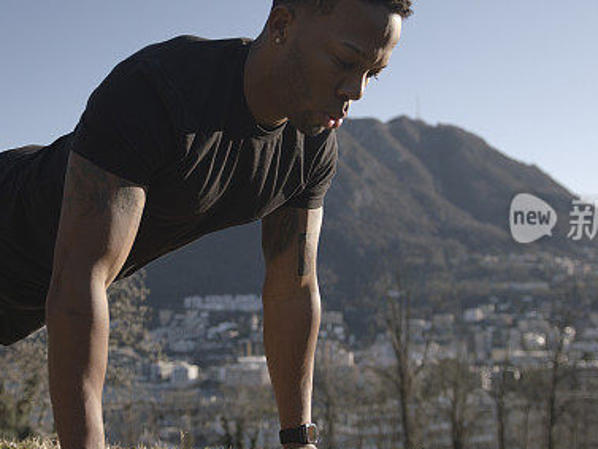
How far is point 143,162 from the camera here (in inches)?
98.4

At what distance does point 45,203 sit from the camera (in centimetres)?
295

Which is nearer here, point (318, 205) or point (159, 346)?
point (318, 205)

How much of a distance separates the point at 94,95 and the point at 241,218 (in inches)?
36.1

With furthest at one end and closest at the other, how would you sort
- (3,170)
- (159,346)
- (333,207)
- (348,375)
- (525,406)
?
1. (333,207)
2. (348,375)
3. (525,406)
4. (159,346)
5. (3,170)

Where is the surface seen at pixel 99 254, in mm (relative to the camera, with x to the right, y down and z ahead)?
(-645, 97, 2383)

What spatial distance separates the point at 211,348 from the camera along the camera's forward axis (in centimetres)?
5659

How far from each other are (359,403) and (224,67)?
35687 mm

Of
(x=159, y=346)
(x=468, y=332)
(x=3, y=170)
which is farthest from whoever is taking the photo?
(x=468, y=332)

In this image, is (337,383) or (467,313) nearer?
(337,383)

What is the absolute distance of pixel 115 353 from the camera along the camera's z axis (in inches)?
1010

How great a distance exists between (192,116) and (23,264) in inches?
44.3

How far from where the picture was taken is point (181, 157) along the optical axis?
263cm

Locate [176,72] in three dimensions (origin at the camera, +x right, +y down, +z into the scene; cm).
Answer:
(-44, -54, 266)

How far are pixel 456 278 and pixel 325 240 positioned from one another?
45.0 feet

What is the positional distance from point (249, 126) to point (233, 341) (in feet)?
187

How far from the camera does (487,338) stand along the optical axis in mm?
57147

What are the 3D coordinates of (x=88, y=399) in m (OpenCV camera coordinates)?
(-0.66, 0.55, 2.33)

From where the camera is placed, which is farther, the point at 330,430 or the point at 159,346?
the point at 330,430

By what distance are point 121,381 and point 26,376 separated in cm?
301

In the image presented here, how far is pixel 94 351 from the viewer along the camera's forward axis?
2.35 m

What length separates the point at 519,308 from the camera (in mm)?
63586

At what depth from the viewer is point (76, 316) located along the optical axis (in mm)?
2325
